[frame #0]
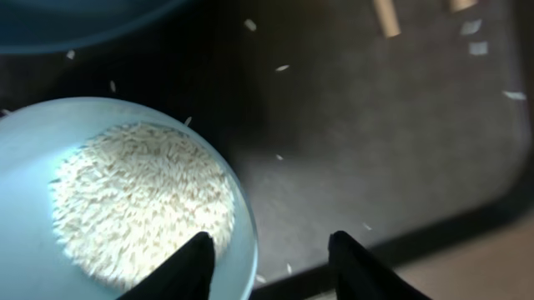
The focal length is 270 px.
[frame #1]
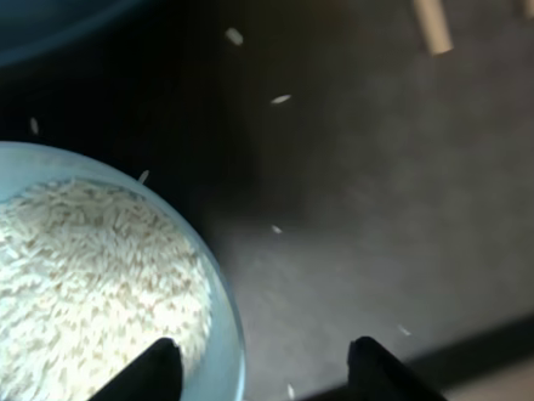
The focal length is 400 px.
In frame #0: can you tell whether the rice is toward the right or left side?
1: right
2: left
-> 2: left
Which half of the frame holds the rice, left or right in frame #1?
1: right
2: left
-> 2: left
